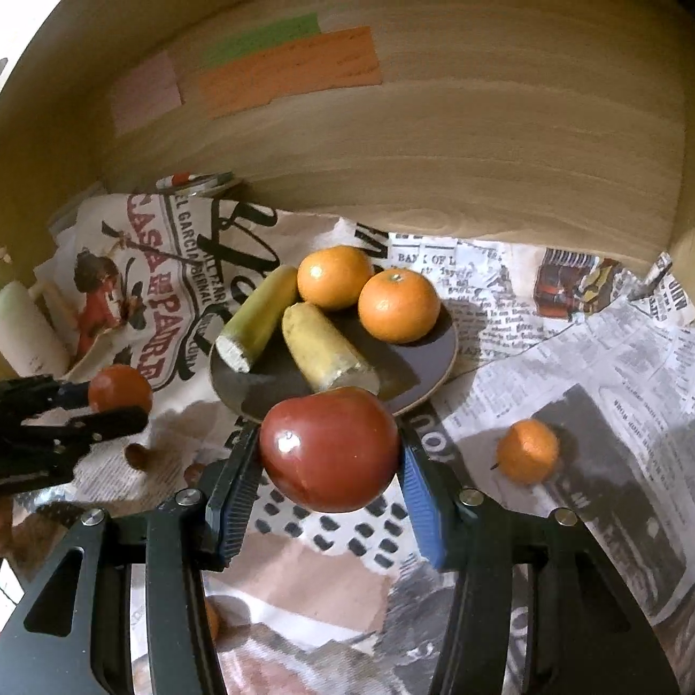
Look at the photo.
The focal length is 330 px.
If the tomato at (x=117, y=387) were knocked directly away from the mandarin at (x=399, y=305), would it slide toward the right or left edge of the picture? Left.
Would a gripper entering from the left border of the photo reach the tomato at (x=117, y=387) sooner than one entering from the right border? Yes.
